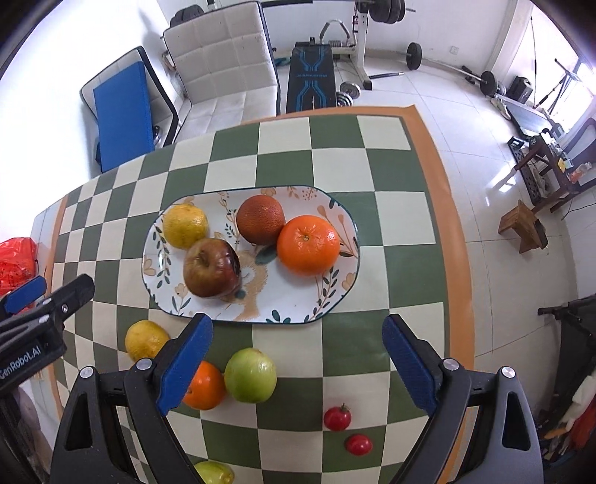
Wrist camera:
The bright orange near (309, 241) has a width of 6 centimeters.
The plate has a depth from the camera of 25 centimeters.
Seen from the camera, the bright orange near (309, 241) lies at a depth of 21 centimeters.
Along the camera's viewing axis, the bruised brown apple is 21 centimeters out.
